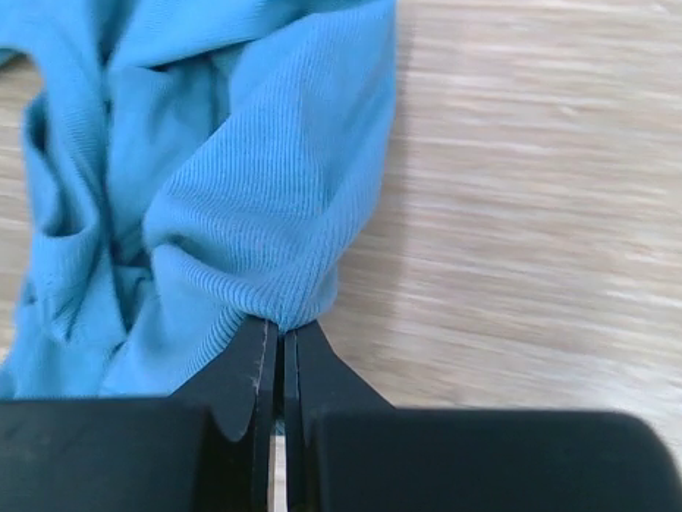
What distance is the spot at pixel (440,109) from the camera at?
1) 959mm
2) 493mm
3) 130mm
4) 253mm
4
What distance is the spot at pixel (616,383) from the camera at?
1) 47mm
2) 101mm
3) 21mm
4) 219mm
4
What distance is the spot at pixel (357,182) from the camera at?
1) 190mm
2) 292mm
1
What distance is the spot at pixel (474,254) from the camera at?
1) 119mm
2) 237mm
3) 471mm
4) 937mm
2
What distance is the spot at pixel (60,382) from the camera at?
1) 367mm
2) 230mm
2
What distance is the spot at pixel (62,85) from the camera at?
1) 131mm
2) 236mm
2
